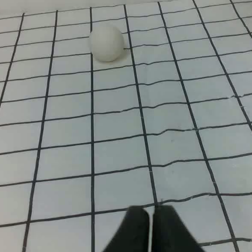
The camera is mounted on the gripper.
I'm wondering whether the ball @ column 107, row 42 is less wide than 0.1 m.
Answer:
Yes
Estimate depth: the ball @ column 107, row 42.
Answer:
0.423 m
